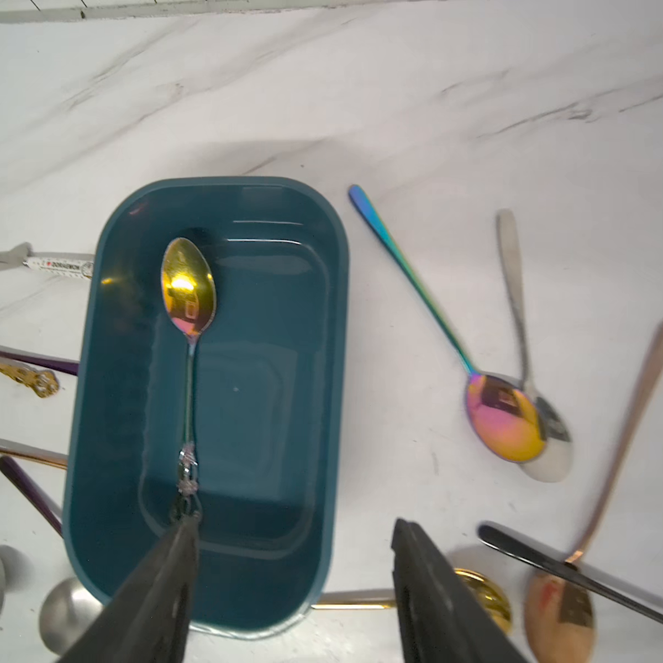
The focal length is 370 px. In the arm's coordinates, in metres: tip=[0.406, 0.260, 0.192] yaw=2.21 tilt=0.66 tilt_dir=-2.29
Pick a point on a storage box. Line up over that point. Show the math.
Storage box: at (277, 356)
Where the gripper would land: (329, 471)
Gap right in the image ≈ -0.042 m
Gap up in the image ≈ 0.066 m
Image right, in the arm's axes = (cos(yaw), sin(yaw)) = (cos(2.21), sin(2.21)) = (-0.597, 0.803)
Image up, in the arm's axes = (-sin(yaw), cos(yaw)) = (-0.803, -0.597)
Move = gap right * image right + gap up * image up = -0.042 * (-0.597, 0.803) + 0.066 * (-0.803, -0.597) = (-0.028, -0.073) m
Goal = tip + move = (0.406, 0.260) + (-0.028, -0.073) = (0.378, 0.187) m
Distance to move = sqrt((-0.028)^2 + (-0.073)^2) = 0.078 m
Lined up already (within 0.02 m)? 0.078 >= 0.02, so no
